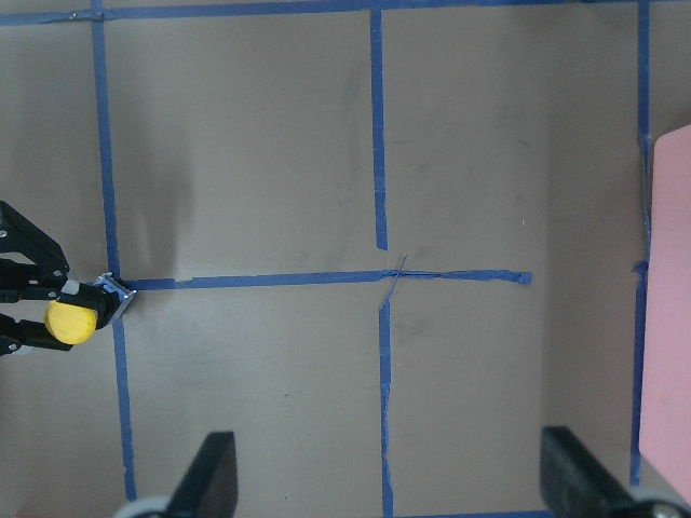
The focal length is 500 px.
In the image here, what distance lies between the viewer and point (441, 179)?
0.455 metres

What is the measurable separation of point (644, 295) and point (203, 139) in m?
0.429

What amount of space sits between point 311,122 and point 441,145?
0.388 ft

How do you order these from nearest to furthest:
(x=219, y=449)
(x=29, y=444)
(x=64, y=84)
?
(x=219, y=449), (x=64, y=84), (x=29, y=444)

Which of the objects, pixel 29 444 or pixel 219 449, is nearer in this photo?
pixel 219 449

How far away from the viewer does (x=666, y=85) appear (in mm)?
449

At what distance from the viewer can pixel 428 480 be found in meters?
0.481

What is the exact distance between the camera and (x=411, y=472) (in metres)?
0.481

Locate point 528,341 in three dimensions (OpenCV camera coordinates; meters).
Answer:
(0.169, 0.077, 0.469)

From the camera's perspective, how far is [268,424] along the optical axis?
1.564 feet

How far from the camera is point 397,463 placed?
1.574 ft

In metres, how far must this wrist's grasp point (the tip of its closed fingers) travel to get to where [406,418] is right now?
0.332

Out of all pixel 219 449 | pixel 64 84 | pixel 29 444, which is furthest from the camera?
pixel 29 444

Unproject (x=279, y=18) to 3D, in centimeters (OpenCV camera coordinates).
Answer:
(-6.0, -21.2, 44.2)

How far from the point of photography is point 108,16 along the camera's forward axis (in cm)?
44.0

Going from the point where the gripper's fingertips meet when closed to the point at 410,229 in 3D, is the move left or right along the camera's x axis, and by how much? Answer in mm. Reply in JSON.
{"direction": "right", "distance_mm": 46}

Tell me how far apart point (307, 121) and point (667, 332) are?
36.4cm

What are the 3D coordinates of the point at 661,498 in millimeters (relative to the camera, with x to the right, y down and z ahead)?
(305, 233, 484)

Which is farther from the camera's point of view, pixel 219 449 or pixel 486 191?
pixel 486 191

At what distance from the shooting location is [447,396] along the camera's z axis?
0.474 m

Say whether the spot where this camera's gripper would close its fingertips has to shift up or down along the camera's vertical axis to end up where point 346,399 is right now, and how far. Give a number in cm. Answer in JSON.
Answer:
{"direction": "down", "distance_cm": 7.5}

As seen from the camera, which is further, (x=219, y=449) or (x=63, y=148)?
(x=63, y=148)

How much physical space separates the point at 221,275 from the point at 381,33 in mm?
260

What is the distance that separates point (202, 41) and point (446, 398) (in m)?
0.394

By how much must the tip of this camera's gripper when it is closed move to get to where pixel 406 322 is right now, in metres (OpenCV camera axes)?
(0.043, 0.001, 0.307)

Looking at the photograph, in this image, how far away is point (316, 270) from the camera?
46.3cm

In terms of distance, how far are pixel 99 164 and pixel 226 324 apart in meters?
0.184
